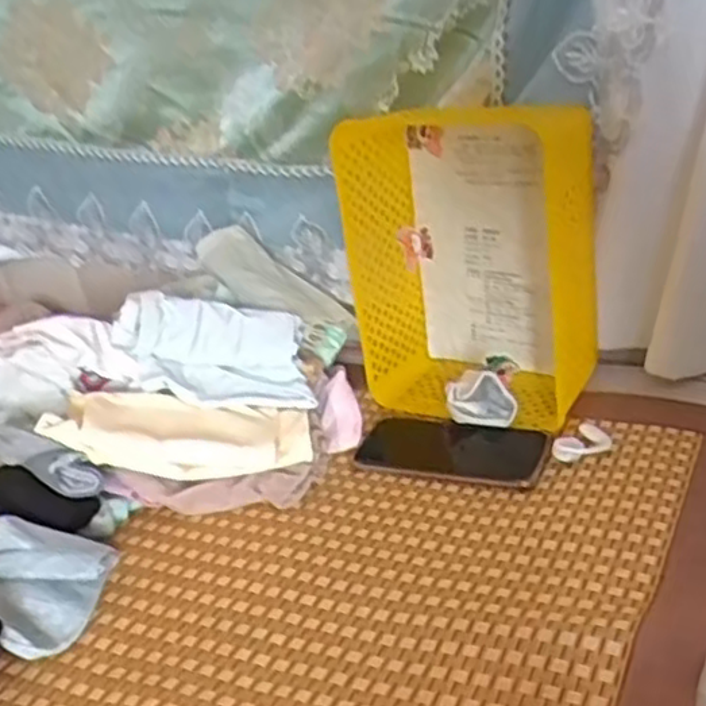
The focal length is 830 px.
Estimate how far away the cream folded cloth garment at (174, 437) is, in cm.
72.3
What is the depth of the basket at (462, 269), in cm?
77.1
